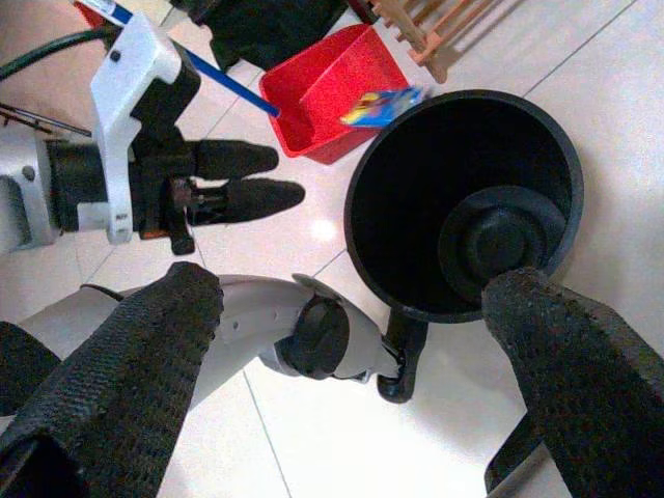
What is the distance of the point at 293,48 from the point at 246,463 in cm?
89.4

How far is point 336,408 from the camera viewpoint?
0.765 metres

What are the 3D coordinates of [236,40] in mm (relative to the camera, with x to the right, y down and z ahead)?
(-212, -445, 914)

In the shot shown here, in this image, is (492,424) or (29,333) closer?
(29,333)

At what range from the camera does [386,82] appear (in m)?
0.807

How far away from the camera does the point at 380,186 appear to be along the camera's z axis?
21.69 inches

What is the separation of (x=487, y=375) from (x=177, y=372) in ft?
2.122

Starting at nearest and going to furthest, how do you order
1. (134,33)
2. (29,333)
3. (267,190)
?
1. (134,33)
2. (29,333)
3. (267,190)

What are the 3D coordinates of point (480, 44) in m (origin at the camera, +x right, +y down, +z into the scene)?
(0.258, -0.350, 0.731)

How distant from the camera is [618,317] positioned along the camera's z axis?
0.234 feet

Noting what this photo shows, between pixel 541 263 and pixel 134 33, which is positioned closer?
pixel 134 33

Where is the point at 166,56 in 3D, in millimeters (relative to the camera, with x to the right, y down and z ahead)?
(-68, -76, 170)

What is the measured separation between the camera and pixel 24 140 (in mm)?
191

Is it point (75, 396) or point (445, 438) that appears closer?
point (75, 396)

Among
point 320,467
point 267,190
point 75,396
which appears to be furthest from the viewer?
point 320,467

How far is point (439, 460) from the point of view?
0.658 meters

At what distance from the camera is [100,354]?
0.066m

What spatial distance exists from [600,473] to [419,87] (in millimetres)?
783

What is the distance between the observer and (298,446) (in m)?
0.800

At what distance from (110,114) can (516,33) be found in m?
0.722

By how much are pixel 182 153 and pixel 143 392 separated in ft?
0.605

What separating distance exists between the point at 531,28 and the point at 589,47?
98 millimetres

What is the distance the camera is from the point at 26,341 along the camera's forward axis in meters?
0.217
